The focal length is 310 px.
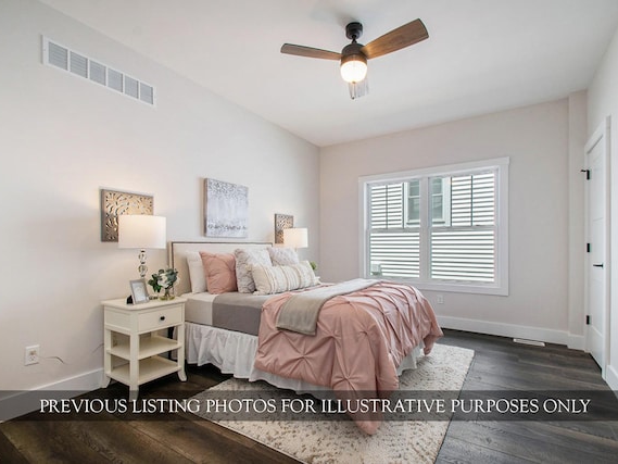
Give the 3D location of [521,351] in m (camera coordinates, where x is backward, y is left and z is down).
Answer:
(-3.31, -2.32, 1.30)

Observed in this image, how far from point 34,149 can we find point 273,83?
2.17m

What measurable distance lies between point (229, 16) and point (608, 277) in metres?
3.70

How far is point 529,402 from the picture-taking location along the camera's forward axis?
7.37 feet

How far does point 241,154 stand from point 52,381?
9.37 ft

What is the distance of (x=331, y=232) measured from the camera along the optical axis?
17.5 ft

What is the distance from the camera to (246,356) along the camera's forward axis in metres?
2.57

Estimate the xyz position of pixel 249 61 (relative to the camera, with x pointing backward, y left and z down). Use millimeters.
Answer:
(-2933, 564, -1615)

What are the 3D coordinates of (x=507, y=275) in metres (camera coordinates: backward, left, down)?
(-3.89, -2.54, 0.55)

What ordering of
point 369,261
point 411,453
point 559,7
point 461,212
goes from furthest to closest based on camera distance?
point 369,261
point 461,212
point 559,7
point 411,453

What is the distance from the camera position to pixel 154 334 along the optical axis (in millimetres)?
2910

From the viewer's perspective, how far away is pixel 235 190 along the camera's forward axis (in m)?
3.83

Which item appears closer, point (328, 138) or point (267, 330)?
point (267, 330)

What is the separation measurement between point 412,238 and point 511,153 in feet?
5.49

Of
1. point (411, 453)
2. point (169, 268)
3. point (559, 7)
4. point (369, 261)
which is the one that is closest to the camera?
point (411, 453)

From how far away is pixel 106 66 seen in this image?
8.66 ft

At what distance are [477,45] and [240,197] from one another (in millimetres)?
2892

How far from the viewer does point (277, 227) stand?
452cm

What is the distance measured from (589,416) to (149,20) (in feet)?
14.0

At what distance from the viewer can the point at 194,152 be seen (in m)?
3.39

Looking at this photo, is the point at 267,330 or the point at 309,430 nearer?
the point at 309,430

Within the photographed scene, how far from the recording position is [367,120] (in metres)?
4.27
